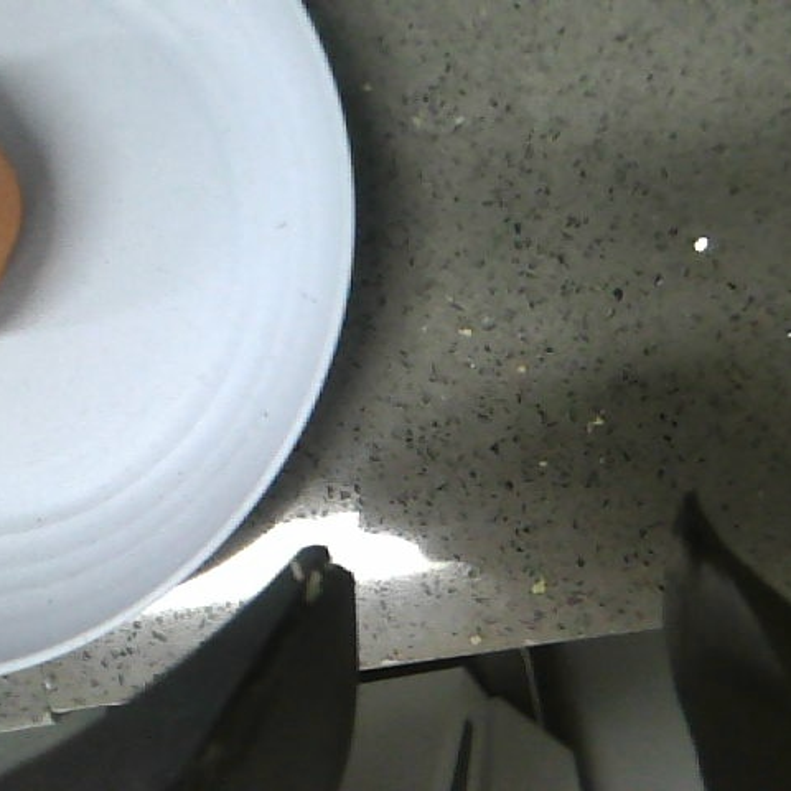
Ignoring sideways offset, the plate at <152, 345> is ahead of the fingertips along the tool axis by 11.7 centimetres.
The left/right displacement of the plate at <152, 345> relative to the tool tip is 9.8 centimetres to the left.
